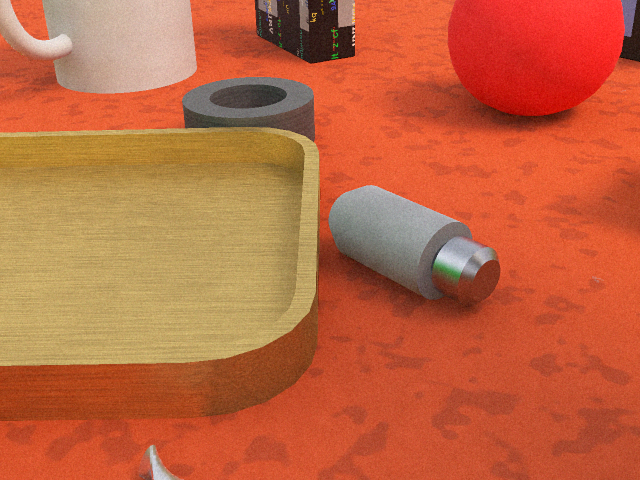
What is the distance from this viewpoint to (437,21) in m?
0.52

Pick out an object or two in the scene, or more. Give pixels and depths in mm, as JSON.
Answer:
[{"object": "plug", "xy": [413, 245], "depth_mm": 209}]

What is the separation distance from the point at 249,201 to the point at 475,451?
0.13m

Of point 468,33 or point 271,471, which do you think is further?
point 468,33

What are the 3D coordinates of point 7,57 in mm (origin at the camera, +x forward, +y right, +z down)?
(464, -185, -108)

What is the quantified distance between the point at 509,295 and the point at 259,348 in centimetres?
8.1

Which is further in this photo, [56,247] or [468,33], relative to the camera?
[468,33]

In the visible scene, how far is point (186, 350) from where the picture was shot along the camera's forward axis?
175 millimetres

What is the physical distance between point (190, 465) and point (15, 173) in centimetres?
17.7

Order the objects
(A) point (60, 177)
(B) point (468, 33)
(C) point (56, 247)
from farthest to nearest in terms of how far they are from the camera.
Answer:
1. (B) point (468, 33)
2. (A) point (60, 177)
3. (C) point (56, 247)

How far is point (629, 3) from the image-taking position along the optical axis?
16.27 inches

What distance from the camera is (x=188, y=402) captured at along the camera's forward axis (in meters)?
0.18

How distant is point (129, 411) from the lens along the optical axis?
178 millimetres

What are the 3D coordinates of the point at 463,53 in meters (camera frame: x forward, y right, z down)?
(0.330, 0.060, -0.078)

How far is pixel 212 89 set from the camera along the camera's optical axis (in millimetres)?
334

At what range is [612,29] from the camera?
31.5cm

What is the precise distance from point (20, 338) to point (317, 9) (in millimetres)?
275

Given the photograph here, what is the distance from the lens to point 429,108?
0.36 meters
